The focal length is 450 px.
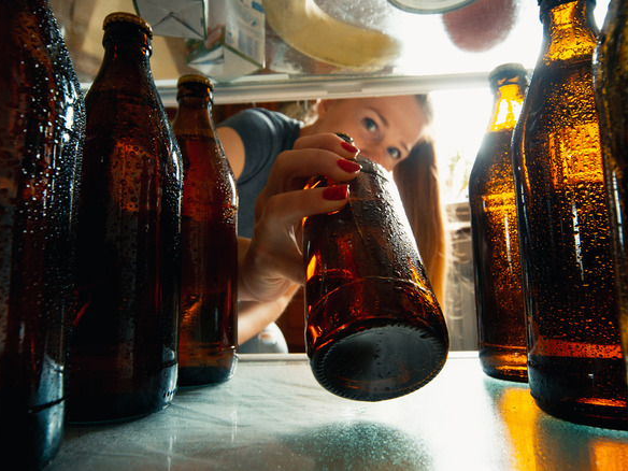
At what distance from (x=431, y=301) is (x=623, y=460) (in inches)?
5.9

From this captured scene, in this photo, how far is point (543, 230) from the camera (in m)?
0.35

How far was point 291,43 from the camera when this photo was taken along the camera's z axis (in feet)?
2.24

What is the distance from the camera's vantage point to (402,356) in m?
0.35

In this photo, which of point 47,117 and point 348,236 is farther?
point 348,236

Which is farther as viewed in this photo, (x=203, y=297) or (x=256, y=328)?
(x=256, y=328)

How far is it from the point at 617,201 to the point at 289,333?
2.22 m

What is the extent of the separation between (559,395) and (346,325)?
16 cm

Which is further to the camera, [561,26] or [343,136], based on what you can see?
[343,136]

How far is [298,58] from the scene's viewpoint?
2.33ft

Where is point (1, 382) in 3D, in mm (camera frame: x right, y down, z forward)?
(-157, 74, 233)

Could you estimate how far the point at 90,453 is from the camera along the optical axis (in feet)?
0.90

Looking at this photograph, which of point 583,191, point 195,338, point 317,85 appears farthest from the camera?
point 317,85

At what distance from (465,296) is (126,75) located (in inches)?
77.9

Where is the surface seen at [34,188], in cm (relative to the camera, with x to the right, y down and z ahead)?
(-15, -3, 25)

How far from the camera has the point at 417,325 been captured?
0.32 meters

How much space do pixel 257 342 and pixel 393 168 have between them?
779 mm

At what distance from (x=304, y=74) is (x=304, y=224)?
364 mm

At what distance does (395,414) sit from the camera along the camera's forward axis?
0.36 meters

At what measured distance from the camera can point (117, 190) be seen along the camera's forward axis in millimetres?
363

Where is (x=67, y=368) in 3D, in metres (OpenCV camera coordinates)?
(-0.15, 0.08, 0.28)

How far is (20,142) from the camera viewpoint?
0.25 meters

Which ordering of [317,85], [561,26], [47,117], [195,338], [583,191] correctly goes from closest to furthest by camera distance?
1. [47,117]
2. [583,191]
3. [561,26]
4. [195,338]
5. [317,85]
